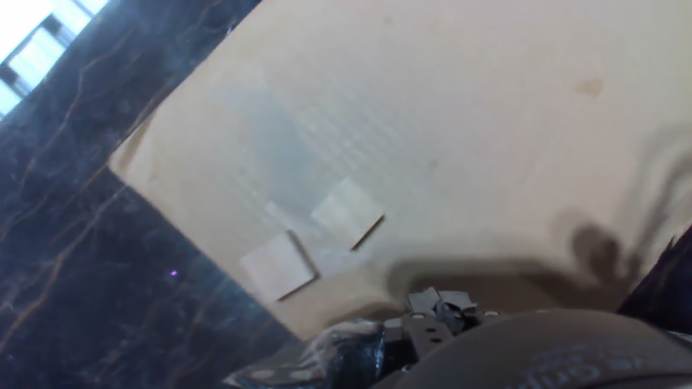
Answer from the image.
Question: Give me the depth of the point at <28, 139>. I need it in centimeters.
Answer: 32.0 centimeters

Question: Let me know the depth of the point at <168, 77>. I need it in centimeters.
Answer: 32.3 centimeters

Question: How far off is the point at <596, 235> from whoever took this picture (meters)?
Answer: 0.307 meters

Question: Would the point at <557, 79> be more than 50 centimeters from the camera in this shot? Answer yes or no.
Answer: No

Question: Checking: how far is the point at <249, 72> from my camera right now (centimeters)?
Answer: 30.6 centimeters

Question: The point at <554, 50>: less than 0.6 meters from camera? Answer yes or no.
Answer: Yes

